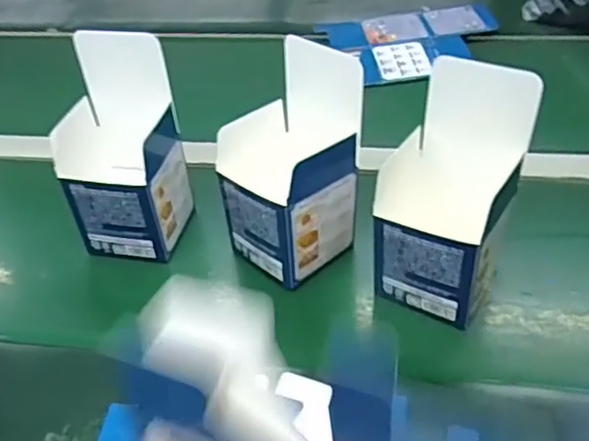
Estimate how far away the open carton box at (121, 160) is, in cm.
54.6
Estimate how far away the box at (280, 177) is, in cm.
51.3
